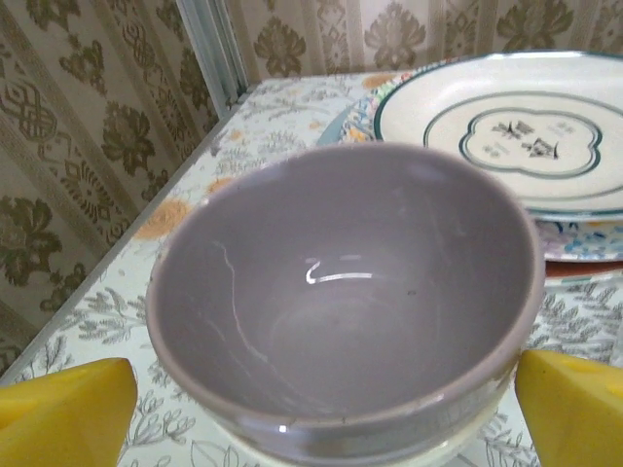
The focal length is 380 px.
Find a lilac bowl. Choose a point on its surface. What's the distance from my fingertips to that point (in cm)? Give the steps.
Where the fingertips would meet: at (322, 372), depth ≈ 9.4 cm
Lilac bowl: at (340, 291), depth ≈ 15.5 cm
Ahead = object depth - fingertip depth = 15.5 - 9.4 = 6.1 cm
Right of the fingertips ≈ 0.9 cm
Down from the fingertips ≈ -1.1 cm
Straight-line distance = √(ahead² + right² + down²) = √(6.1² + 0.9² + (-1.1)²) = 6.3 cm
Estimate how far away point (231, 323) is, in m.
0.135
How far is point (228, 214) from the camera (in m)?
0.138
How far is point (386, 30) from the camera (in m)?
0.428
